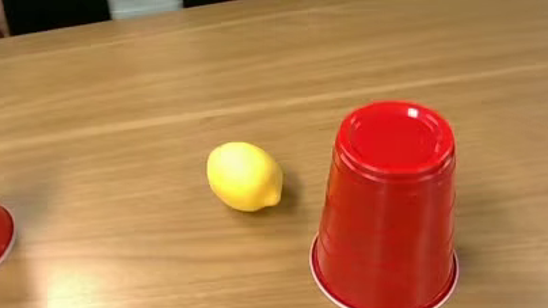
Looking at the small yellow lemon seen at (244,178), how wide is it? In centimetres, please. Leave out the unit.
5.9

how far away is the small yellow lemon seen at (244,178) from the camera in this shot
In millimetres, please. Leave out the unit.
387

